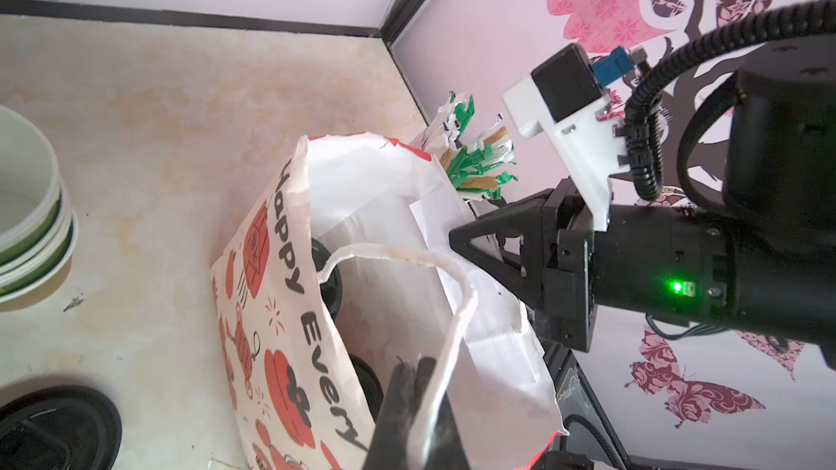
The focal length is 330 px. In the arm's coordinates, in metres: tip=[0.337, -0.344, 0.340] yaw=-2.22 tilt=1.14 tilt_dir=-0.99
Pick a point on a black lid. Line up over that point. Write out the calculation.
Black lid: at (38, 455)
Where the gripper would land: (210, 407)
Error right in the picture ≈ -0.105 m
Error up in the picture ≈ -0.027 m
Picture right, in the arm's axes = (cos(yaw), sin(yaw)) = (cos(-2.22), sin(-2.22)) = (-0.605, -0.797)
Picture up, in the arm's axes = (-sin(yaw), cos(yaw)) = (0.797, -0.605)
Move = error right · picture right + error up · picture up = -0.105 · (-0.605, -0.797) + (-0.027) · (0.797, -0.605) = (0.042, 0.100) m
Goal = tip + move = (0.337, -0.344) + (0.042, 0.100) = (0.379, -0.244) m
Length of the move = √(0.042² + 0.100²) = 0.108 m
Lined up to begin with (within 0.02 m)? 0.108 ≥ 0.02, so no
